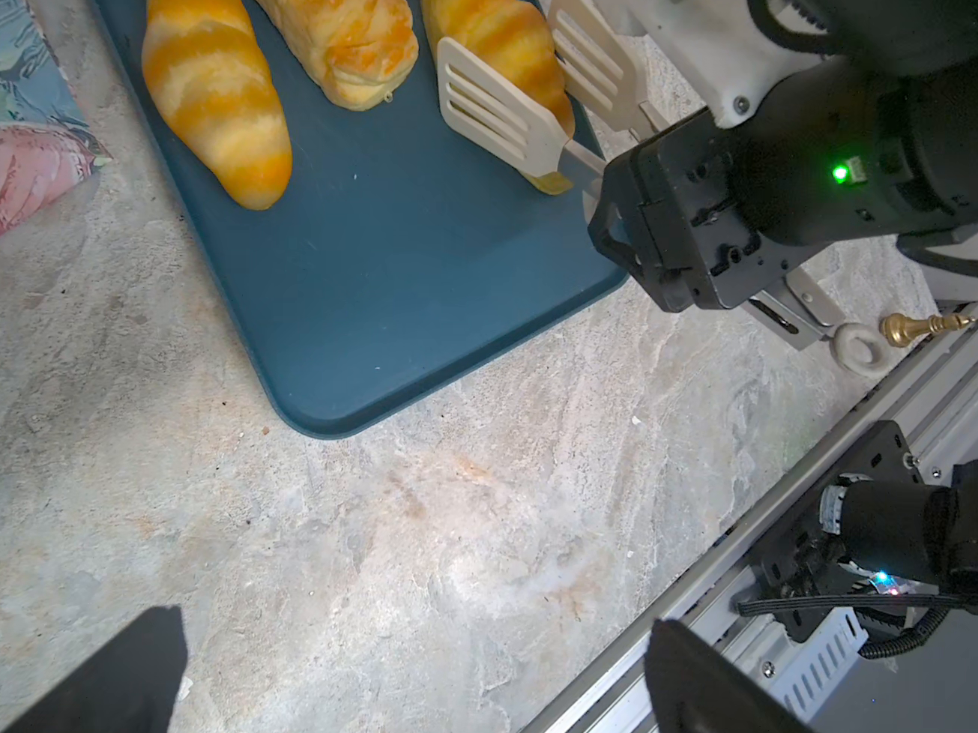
| fingers to the blue tray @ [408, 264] forward along the gripper's pointing direction | 9.0 inches |
